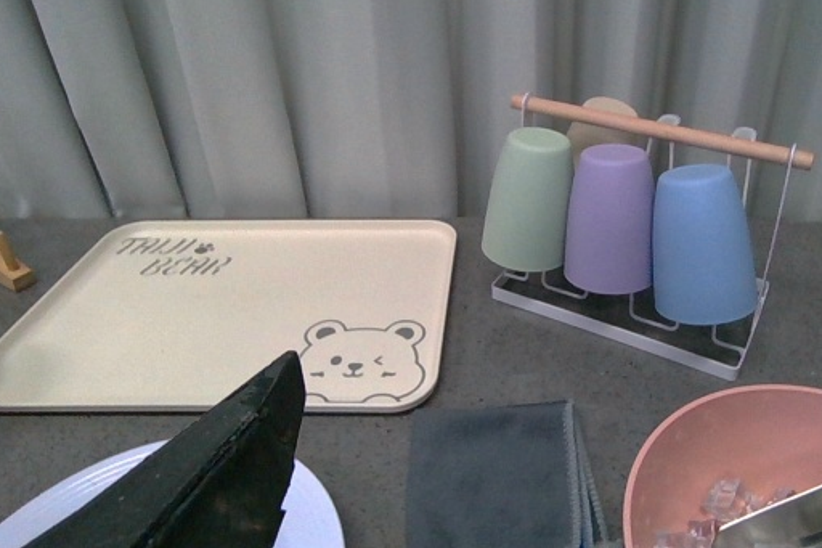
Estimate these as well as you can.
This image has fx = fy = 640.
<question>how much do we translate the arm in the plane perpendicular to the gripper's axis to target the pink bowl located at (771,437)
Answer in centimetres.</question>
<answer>Right: 15.1 cm, then down: 22.9 cm.</answer>
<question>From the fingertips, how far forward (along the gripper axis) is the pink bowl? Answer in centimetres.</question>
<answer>18.9 cm.</answer>
